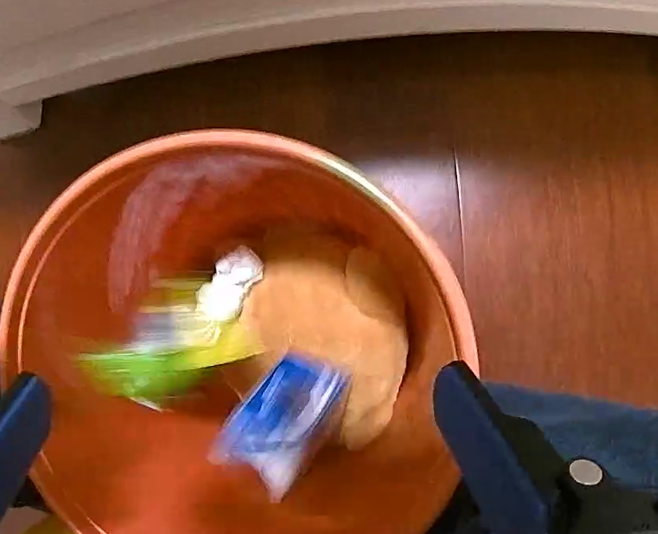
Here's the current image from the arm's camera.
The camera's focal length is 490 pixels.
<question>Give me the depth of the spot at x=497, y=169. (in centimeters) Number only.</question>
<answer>45.5</answer>
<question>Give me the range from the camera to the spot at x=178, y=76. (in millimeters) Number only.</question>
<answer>495</answer>
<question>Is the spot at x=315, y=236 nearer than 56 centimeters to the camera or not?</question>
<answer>yes</answer>
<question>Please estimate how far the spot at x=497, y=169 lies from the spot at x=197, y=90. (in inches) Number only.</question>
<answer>12.7</answer>
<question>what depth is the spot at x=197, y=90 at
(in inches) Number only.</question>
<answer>19.4</answer>
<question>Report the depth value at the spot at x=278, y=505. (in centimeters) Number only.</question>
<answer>29.3</answer>
